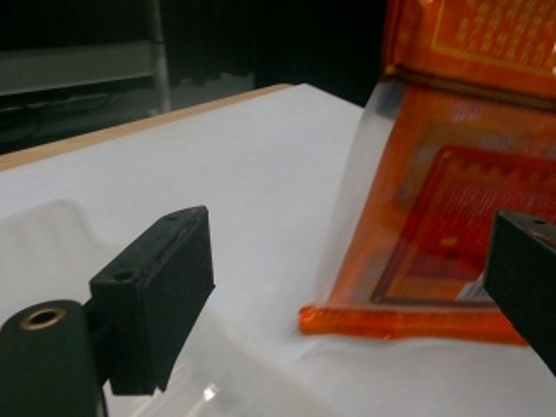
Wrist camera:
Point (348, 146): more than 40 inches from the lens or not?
Nope
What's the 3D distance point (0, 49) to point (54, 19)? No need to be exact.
9 inches
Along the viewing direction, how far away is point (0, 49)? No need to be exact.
54 inches
